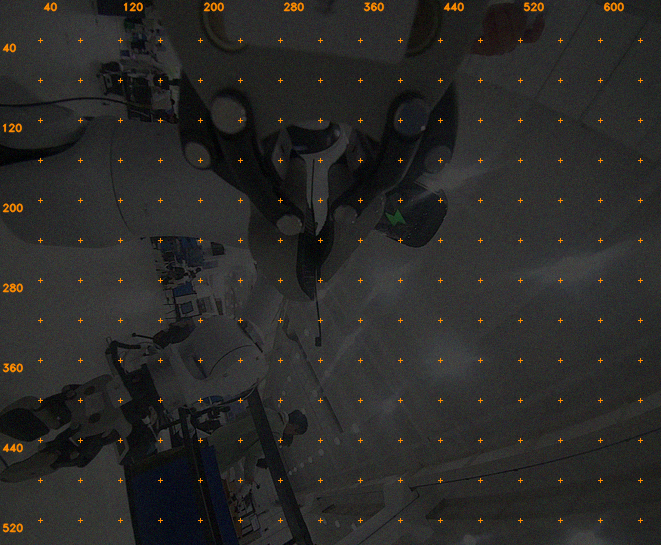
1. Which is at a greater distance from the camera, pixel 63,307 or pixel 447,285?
Pixel 447,285
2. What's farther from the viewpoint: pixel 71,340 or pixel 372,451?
Pixel 372,451
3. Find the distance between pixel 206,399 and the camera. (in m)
Approx. 0.33 m
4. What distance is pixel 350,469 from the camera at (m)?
Approx. 5.37 m
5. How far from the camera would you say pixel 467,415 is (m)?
Approx. 3.24 m
